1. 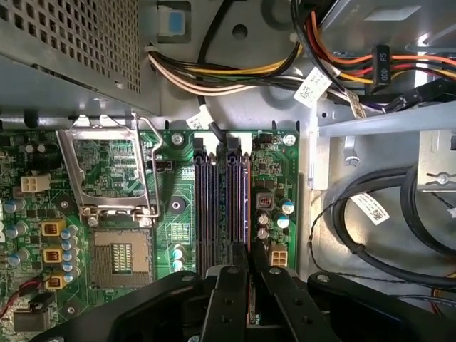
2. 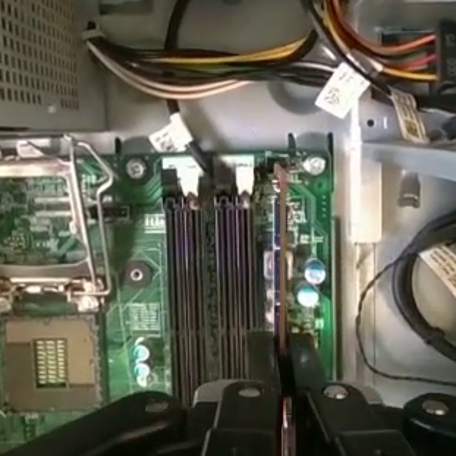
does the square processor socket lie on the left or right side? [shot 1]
left
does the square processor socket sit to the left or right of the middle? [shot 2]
left
